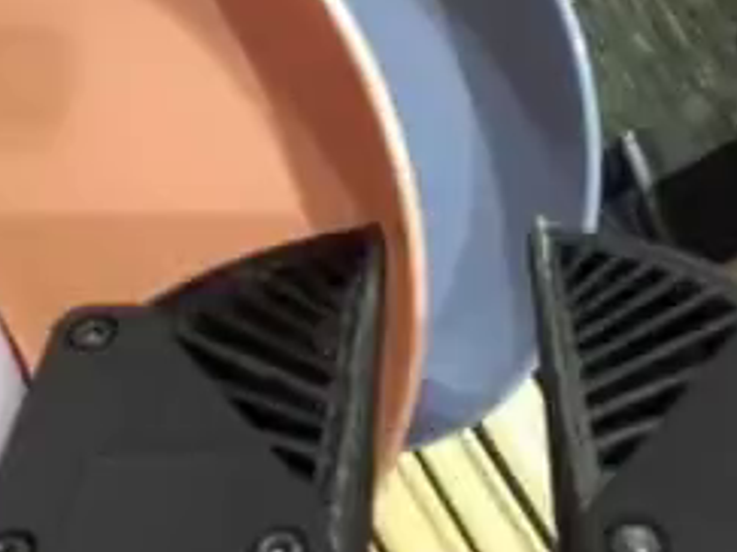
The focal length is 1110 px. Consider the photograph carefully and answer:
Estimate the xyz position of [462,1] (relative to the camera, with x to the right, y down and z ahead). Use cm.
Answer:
(2.1, -6.2, 24.5)

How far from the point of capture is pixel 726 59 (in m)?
1.988

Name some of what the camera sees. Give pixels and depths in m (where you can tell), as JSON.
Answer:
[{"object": "blue plate", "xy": [450, 25], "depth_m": 0.252}, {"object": "salmon-pink plate", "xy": [116, 83]}]

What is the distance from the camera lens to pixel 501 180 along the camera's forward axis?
0.840ft

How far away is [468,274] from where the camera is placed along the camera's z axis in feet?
0.873

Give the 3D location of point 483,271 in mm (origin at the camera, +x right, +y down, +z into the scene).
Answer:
(28, -1, 264)

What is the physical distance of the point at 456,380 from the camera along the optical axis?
26.6 centimetres

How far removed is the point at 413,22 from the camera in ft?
0.840

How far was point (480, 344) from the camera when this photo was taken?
0.866ft

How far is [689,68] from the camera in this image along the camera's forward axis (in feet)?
6.331

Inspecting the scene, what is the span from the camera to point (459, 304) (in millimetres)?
268
